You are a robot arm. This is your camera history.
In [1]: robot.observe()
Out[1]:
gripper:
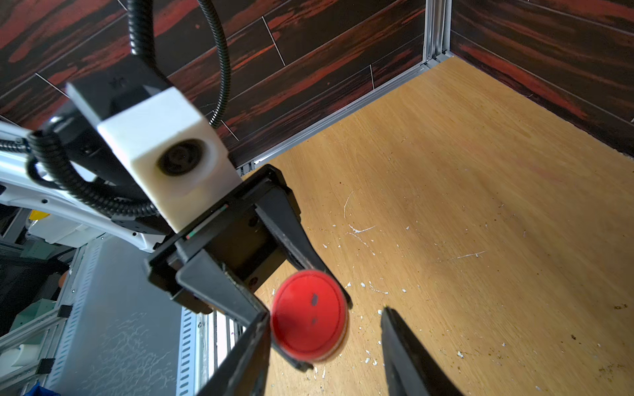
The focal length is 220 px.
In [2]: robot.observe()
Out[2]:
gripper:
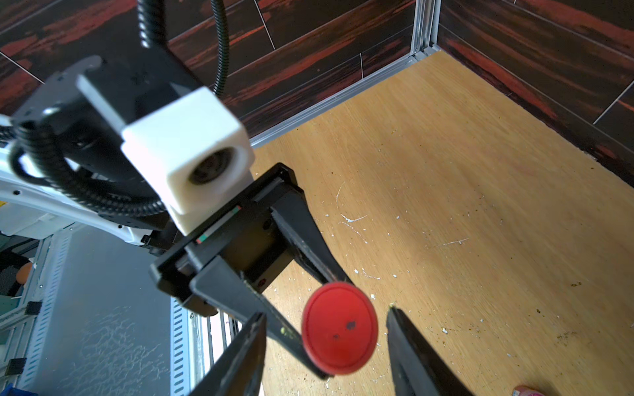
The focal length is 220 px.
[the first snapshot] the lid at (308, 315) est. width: 0.03 m.
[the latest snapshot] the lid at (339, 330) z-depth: 0.09 m.
